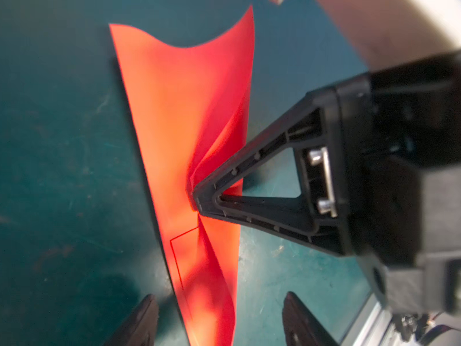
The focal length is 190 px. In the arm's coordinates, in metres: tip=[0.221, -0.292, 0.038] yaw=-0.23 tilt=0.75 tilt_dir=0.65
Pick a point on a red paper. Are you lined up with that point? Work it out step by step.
Red paper: pixel (187, 87)
Going straight down, the gripper lands at: (195, 270)
Error right in the image ≈ -0.007 m
Error up in the image ≈ 0.105 m
Image right, in the arm's axes = (cos(yaw), sin(yaw)) = (cos(-0.23), sin(-0.23)) = (0.974, -0.228)
Image up, in the arm's axes = (-sin(yaw), cos(yaw)) = (0.228, 0.974)
Move = error right × image right + error up × image up = -0.007 × (0.974, -0.228) + 0.105 × (0.228, 0.974) = (0.017, 0.104) m
Goal = tip + move = (0.221, -0.292) + (0.017, 0.104) = (0.238, -0.188) m
Length of the move = √(0.017² + 0.104²) = 0.105 m
Lined up (within 0.02 m)? 0.105 ≥ 0.02, so no
